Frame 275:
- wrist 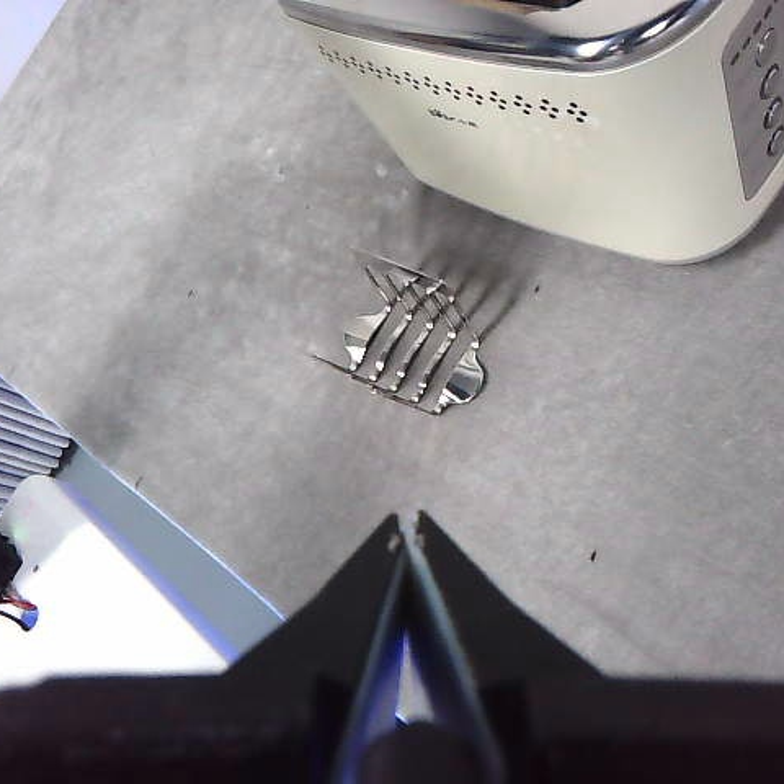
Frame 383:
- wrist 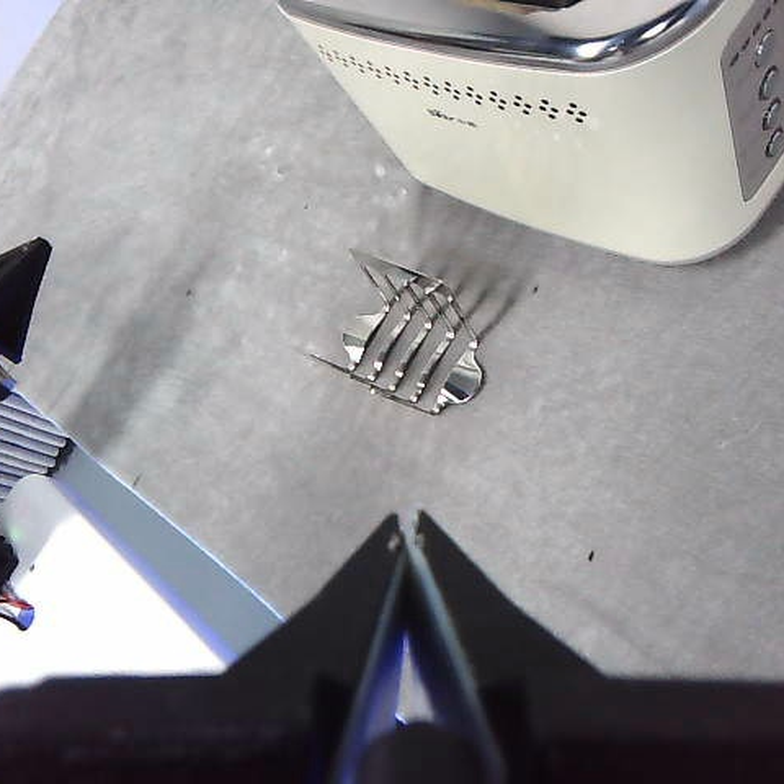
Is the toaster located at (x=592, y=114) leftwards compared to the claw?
no
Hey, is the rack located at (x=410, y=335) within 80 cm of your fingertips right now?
yes
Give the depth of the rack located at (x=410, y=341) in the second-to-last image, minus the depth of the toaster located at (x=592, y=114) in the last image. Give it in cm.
18.0 cm
